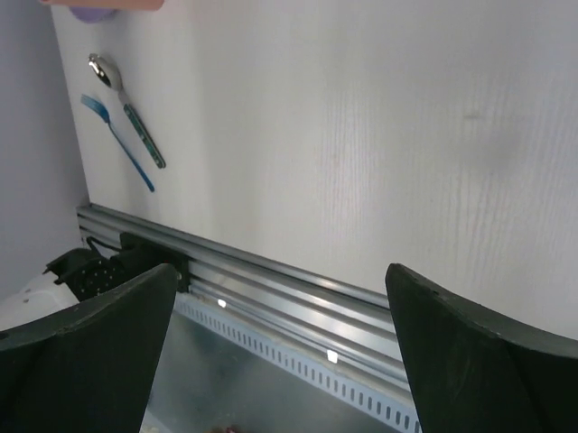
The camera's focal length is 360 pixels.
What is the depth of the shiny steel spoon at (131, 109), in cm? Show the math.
Real size ≈ 17.3 cm
Edges: (93, 53), (156, 145)
Apparent size = √((156 - 93)² + (145 - 53)²) = 112 px
Depth = focal length · real size / apparent size = 360 · 17.3 / 112 = 55.6 cm
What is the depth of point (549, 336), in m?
0.075
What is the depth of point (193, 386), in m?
0.657
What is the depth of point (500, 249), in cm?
27.2
